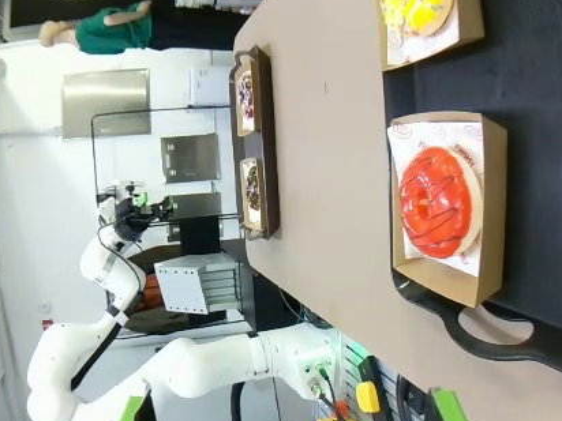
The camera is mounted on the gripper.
Out of the spot at (42, 153) and the spot at (209, 382), the one further from the camera is the spot at (42, 153).
Measured from the camera, the farther of the spot at (448, 32) and the spot at (108, 215) is the spot at (108, 215).
Between the spot at (14, 299) and the spot at (396, 60), the lens is nearest to the spot at (396, 60).
